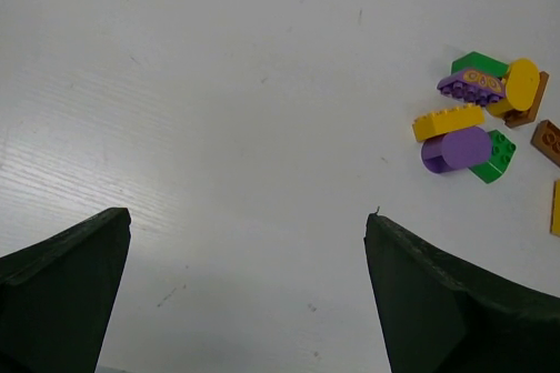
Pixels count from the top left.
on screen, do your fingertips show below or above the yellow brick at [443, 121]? Below
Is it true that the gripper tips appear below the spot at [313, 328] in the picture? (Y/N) N
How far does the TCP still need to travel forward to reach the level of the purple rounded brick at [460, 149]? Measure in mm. 208 millimetres
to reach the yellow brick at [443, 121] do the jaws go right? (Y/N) Y
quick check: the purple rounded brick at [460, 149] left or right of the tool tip Right
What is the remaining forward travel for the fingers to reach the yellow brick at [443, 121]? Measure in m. 0.228 metres
